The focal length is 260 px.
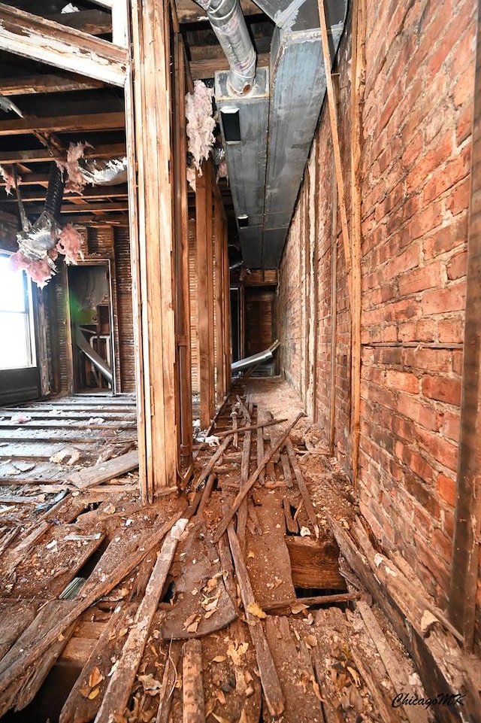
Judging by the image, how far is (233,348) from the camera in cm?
964

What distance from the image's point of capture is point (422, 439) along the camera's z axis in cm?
101

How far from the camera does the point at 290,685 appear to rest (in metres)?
0.84

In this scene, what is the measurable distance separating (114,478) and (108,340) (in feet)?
17.0

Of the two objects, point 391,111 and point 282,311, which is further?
point 282,311

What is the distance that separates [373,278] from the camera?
1.41m

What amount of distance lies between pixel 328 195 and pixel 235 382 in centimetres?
486

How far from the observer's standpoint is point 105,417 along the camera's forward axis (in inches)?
158

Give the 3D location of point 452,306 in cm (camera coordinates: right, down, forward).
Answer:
(68, -18, 85)

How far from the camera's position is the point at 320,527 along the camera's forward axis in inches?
60.1

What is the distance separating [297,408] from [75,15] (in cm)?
443

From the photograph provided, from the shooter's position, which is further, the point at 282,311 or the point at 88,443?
the point at 282,311

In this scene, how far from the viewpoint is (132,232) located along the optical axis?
5.75ft

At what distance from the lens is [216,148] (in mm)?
3297

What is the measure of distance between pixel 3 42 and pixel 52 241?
3.03 m

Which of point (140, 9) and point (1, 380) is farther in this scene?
point (1, 380)

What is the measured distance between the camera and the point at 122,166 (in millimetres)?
3455

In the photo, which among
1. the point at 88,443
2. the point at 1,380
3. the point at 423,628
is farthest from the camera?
the point at 1,380

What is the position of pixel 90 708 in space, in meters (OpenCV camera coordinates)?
(-0.45, 1.05, 0.80)

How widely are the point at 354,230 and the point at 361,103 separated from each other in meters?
0.69

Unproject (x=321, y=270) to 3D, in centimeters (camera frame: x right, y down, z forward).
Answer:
(83, -93, 271)

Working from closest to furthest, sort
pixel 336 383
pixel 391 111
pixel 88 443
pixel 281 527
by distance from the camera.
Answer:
pixel 391 111
pixel 281 527
pixel 336 383
pixel 88 443

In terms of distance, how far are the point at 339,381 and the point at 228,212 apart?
484cm
